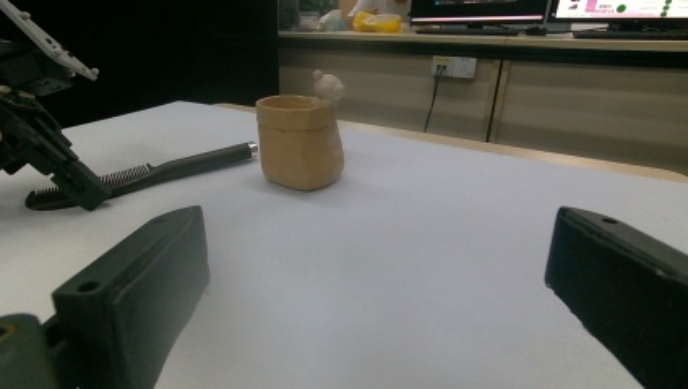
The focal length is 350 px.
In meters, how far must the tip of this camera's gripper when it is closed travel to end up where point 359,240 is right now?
0.158

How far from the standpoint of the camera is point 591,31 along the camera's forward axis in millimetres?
1371

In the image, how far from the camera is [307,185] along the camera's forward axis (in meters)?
0.334

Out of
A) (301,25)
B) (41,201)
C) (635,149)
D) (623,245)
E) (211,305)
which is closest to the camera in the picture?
(623,245)

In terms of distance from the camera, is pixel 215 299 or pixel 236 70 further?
pixel 236 70

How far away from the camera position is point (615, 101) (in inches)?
48.26

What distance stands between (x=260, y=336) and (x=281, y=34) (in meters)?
1.687

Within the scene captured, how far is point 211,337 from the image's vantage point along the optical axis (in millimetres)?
188

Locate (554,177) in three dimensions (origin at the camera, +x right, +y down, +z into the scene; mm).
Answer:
(219, -17, 365)

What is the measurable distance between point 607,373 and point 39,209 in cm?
42.9

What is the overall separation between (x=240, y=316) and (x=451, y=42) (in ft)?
4.655

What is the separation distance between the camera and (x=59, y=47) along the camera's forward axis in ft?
0.943

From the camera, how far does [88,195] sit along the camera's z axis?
30.5 cm

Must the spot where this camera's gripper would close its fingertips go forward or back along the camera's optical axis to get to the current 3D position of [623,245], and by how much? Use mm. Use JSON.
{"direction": "back", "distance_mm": 44}

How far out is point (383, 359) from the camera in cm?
17.5

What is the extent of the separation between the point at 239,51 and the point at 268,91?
0.218 metres

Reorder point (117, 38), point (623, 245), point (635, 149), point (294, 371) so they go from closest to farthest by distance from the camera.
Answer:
point (623, 245) < point (294, 371) < point (117, 38) < point (635, 149)

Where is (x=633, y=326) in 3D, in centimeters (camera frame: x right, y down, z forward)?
(5.5, 2.5, 6.6)

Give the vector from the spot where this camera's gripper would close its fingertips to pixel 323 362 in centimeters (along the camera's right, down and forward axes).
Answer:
(-1.9, 7.7, 6.2)

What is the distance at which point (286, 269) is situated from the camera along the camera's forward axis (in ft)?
0.779

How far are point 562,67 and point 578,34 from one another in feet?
0.669

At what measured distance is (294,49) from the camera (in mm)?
1708

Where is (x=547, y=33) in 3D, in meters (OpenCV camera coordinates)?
(0.854, -0.675, 1.466)

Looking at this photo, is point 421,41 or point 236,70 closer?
point 236,70

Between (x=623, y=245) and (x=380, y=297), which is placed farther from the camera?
(x=380, y=297)

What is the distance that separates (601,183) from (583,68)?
45.08 inches

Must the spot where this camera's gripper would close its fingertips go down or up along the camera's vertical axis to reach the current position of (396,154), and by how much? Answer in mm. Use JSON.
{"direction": "up", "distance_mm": 54}
